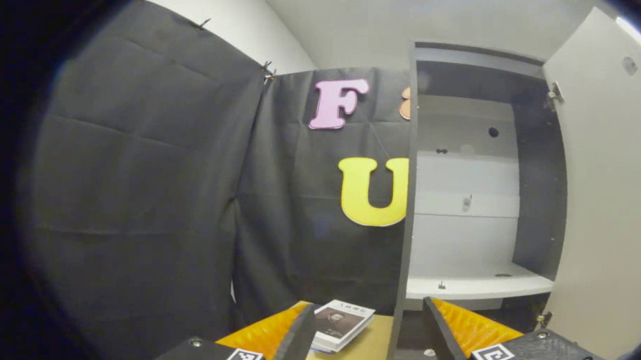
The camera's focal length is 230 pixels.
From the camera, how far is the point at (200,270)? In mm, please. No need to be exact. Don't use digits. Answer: eight hundred twenty-six millimetres
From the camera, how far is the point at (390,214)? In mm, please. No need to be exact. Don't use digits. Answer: eight hundred seventy-five millimetres
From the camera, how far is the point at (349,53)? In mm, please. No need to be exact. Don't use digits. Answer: two thousand two hundred fifty-three millimetres
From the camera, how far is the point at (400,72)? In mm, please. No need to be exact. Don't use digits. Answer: one thousand one hundred millimetres
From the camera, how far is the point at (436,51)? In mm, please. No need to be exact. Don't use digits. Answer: four hundred sixty-nine millimetres
